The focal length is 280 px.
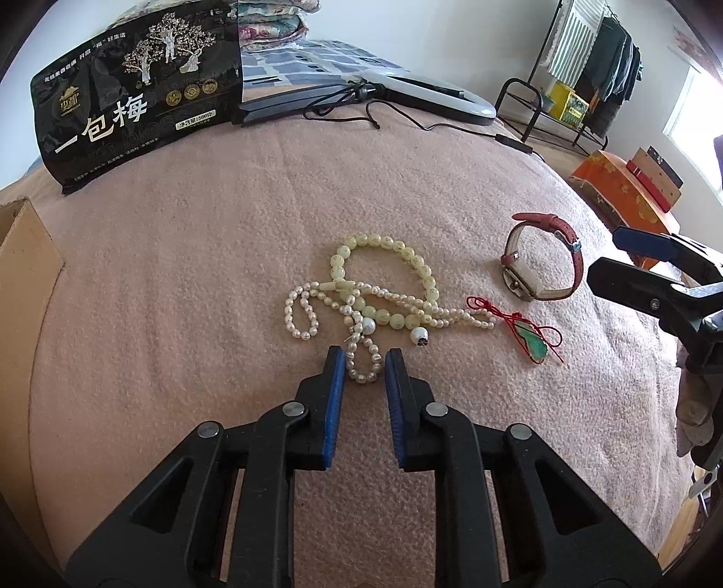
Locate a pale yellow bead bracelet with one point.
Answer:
(397, 258)

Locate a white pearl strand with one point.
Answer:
(311, 312)

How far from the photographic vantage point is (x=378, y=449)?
3.97 inches

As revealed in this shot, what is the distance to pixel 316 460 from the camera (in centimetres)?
6.3

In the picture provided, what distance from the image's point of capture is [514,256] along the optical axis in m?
0.173

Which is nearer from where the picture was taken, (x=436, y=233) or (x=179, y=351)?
(x=179, y=351)

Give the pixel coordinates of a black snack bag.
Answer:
[135,95]

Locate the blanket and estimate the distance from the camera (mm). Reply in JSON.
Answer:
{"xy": [181, 253], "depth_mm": 139}

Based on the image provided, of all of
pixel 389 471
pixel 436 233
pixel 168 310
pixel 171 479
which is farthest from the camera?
pixel 436 233

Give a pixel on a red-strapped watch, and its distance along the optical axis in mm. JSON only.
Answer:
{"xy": [542, 266], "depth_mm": 188}

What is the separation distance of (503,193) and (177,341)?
287mm

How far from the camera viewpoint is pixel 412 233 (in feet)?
0.582

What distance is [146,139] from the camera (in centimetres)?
18.9

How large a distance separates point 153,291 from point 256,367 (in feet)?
0.250

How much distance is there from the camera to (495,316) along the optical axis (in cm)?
15.0

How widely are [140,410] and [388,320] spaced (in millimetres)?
130

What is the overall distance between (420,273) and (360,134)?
18.1 cm

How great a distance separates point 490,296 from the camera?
0.523 feet

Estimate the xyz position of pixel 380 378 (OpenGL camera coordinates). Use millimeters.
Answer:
(8, -42, -119)

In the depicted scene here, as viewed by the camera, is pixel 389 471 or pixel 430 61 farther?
pixel 430 61

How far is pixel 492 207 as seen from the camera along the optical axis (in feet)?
0.715

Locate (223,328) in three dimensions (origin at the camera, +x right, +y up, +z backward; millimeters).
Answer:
(-66, -21, -120)
